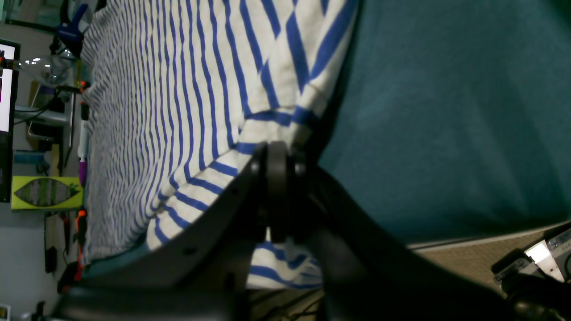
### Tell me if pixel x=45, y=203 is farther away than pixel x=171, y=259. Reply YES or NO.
YES.

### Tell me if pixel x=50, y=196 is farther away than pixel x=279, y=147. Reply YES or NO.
YES.

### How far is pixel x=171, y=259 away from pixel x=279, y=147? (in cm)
Roughly 6 cm.

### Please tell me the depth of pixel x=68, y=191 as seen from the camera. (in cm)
Roughly 60 cm.

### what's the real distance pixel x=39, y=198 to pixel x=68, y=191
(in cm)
Roughly 5 cm.

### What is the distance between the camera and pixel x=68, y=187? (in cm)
Roughly 60 cm.

